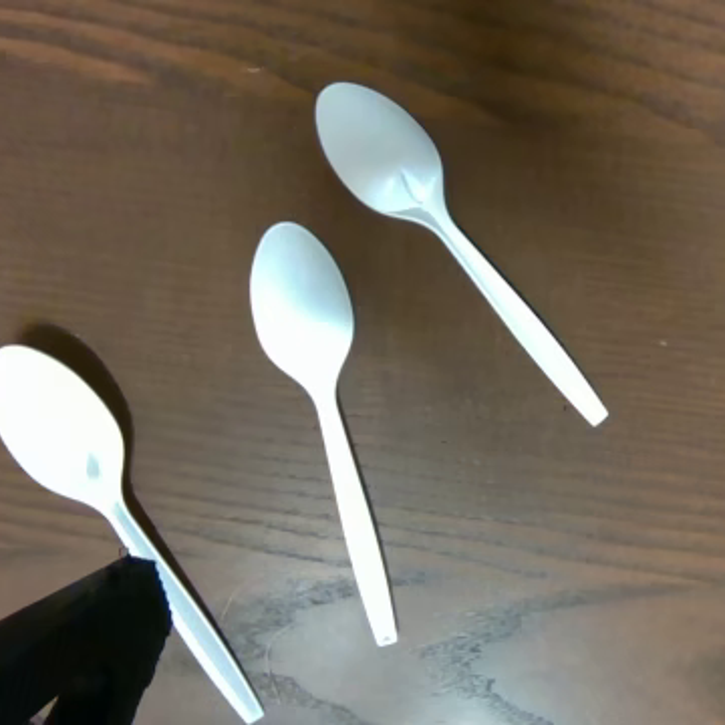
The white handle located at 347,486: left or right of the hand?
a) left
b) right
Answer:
a
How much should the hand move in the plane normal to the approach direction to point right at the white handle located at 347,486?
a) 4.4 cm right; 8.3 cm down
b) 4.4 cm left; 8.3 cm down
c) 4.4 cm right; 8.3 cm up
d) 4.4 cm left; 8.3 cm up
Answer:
b
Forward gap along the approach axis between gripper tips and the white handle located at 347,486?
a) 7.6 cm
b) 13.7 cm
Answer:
b
